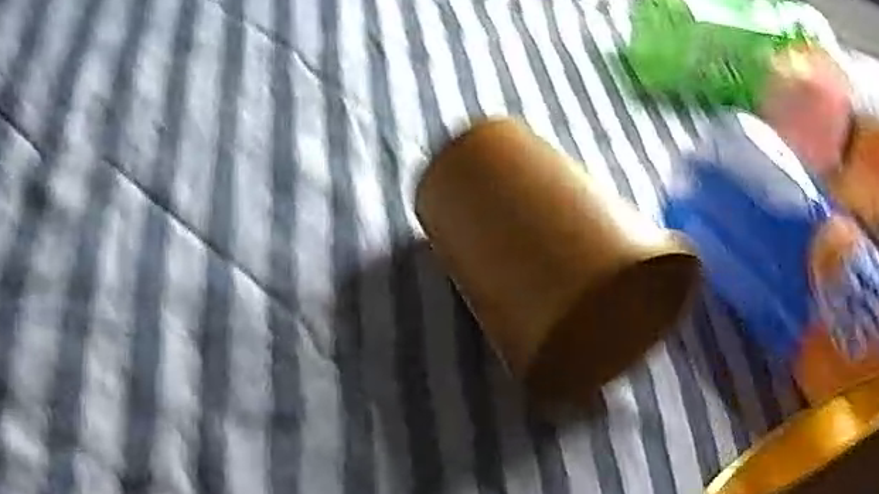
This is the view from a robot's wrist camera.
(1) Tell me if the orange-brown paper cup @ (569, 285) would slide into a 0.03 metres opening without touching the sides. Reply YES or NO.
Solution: NO
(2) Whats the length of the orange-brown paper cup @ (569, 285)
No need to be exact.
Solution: 0.10 metres
